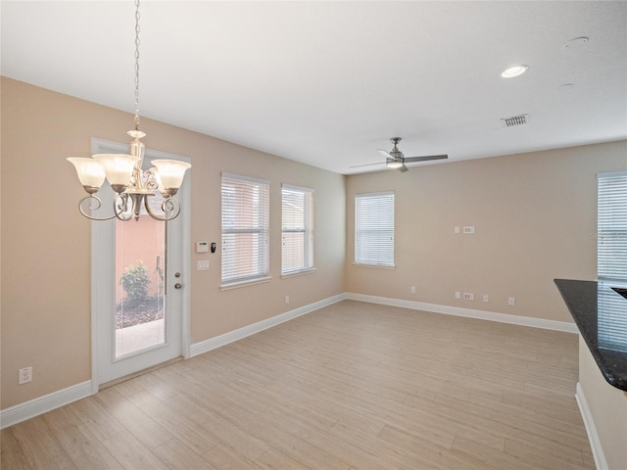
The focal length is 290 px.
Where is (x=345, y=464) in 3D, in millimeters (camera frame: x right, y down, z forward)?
(214, 1547, 1967)

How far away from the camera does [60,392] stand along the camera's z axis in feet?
8.60

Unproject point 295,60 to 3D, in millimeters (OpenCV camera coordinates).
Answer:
(-132, -1273, 2125)

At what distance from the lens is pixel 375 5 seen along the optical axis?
1.59 m

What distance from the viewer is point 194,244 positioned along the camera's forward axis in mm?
3691

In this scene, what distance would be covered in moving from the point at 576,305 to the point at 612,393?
48 cm

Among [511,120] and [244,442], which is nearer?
[244,442]

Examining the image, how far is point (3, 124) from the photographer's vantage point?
7.61 ft

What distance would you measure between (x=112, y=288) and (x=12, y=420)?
3.94 ft

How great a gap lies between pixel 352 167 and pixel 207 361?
421 centimetres

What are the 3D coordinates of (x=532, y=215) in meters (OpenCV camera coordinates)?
(3.52, -0.31, 4.69)

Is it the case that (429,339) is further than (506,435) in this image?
Yes

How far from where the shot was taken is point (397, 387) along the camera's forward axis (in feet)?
9.65

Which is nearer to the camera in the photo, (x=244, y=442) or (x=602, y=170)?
(x=244, y=442)

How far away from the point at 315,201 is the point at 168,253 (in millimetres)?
3068

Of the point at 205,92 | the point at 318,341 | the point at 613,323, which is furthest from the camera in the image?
the point at 318,341

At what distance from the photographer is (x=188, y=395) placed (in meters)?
2.80

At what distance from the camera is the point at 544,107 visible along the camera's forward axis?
9.62 feet

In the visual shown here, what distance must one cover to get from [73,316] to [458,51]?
3.88 metres

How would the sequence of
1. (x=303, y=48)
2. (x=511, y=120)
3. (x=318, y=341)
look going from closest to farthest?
(x=303, y=48) → (x=511, y=120) → (x=318, y=341)

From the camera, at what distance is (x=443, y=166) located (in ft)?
18.0

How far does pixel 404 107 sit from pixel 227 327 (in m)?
3.54

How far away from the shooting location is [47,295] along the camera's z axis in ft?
8.44
